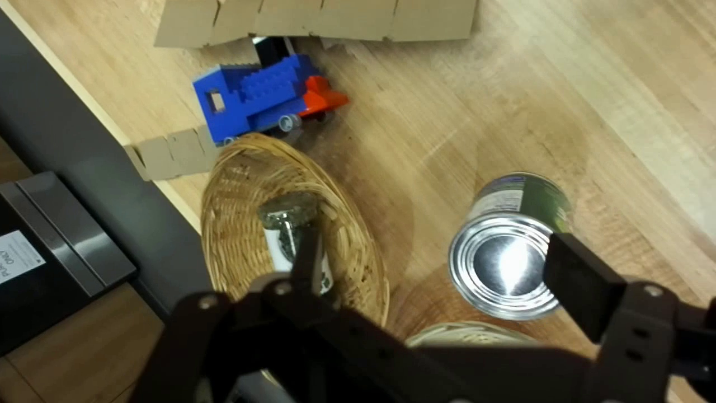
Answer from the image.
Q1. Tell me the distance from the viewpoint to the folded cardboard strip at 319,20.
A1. 27.5 cm

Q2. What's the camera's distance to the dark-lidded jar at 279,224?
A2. 31.9 cm

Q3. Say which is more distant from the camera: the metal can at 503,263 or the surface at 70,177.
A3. The surface at 70,177

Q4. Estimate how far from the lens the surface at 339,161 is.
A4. 33.8 cm

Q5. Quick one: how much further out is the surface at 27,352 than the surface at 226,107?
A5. 152.4 cm

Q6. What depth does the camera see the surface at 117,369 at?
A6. 203.4 cm

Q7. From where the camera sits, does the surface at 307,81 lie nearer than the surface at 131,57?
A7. Yes

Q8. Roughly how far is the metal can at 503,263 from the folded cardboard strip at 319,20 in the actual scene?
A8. 19.4 cm

